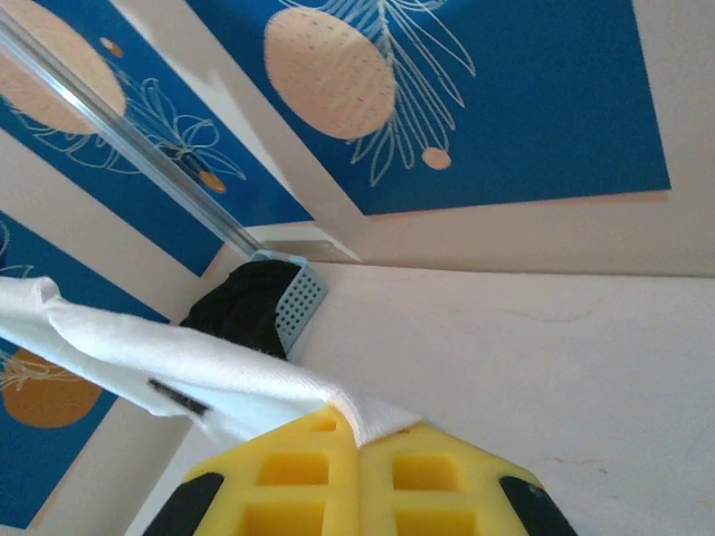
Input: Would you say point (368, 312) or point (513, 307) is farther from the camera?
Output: Point (368, 312)
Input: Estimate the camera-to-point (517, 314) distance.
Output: 0.587 m
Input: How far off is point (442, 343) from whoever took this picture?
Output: 0.629 m
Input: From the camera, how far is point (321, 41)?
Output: 0.463 m
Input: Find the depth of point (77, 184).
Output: 0.780 m
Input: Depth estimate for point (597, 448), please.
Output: 0.438 m
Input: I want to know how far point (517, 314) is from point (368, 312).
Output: 0.264 m
